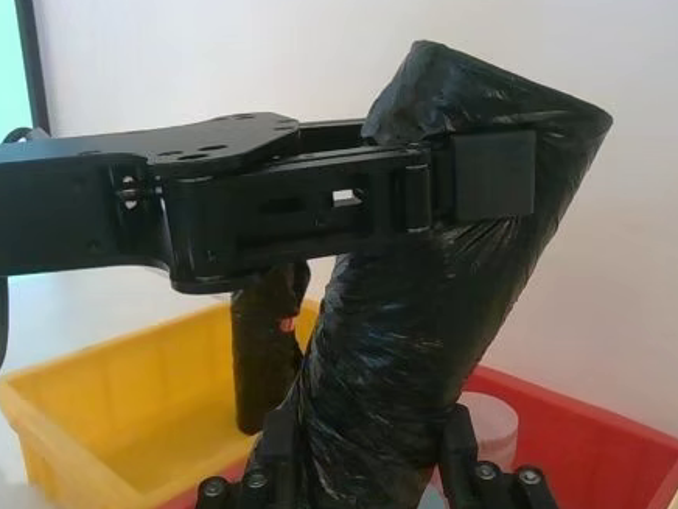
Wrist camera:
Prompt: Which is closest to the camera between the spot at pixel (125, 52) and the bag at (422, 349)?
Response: the bag at (422, 349)

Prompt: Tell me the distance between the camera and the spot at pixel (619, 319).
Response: The spot at pixel (619, 319) sits about 41.9 centimeters away.

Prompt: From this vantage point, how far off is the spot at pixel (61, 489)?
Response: Approximately 35.5 centimeters.

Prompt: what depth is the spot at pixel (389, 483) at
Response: Approximately 15.8 centimeters.

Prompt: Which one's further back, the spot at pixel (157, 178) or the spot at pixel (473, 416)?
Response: The spot at pixel (473, 416) is the more distant one.

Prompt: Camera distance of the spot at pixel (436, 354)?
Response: About 14.0 centimeters from the camera.

